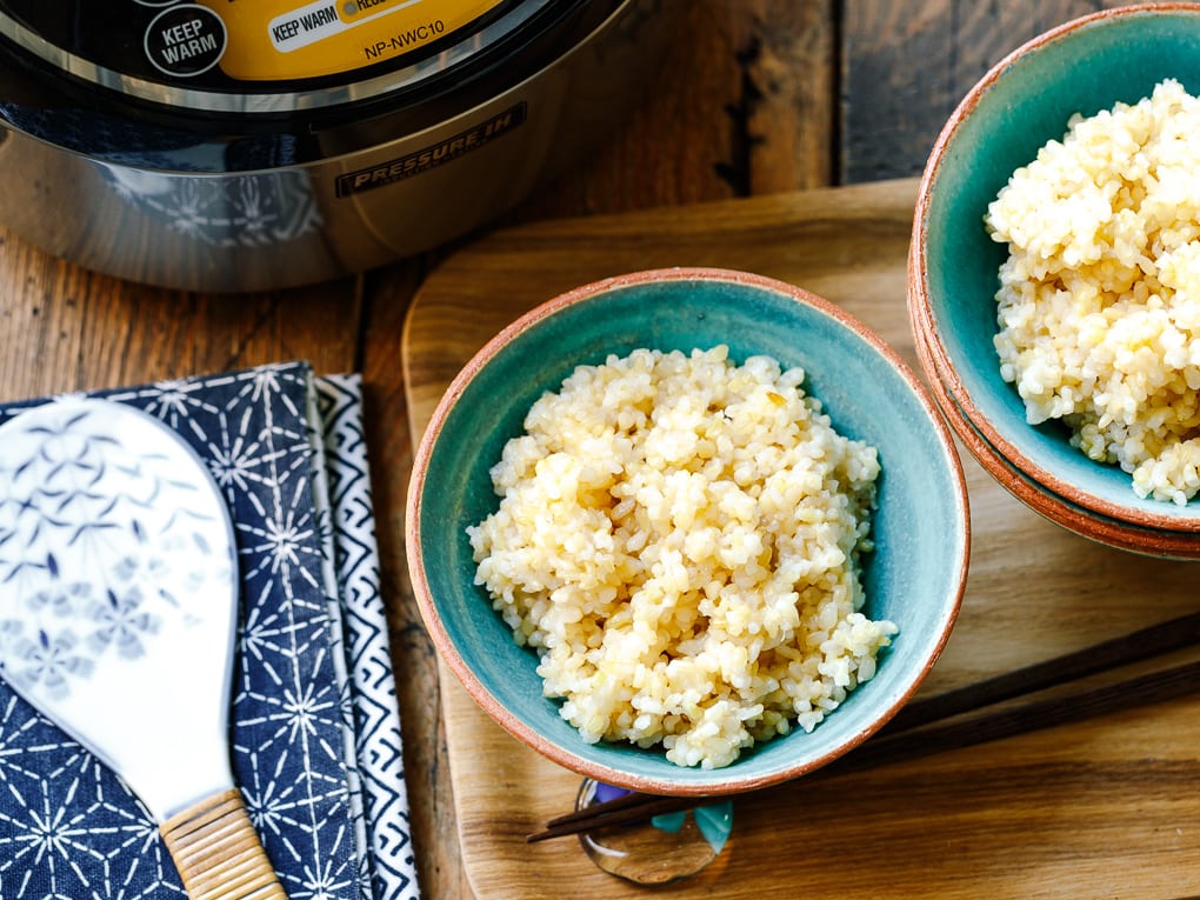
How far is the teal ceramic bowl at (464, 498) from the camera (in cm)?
64.3
